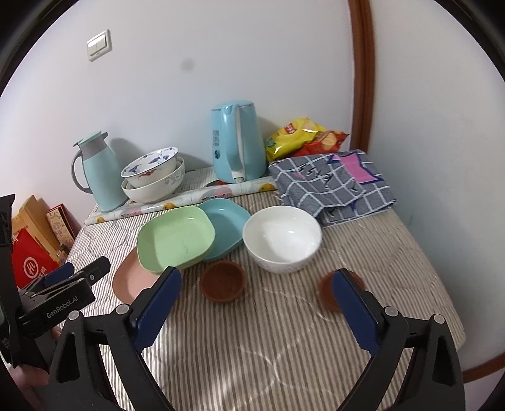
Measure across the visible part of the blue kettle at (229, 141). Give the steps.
True span ≈ 12.3 cm
Edges: (212, 144), (262, 138)
Span in pixels = √((262 − 212)² + (144 − 138)²) = 50 px
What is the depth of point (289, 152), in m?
0.505
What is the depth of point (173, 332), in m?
0.238
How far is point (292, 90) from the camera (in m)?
0.489
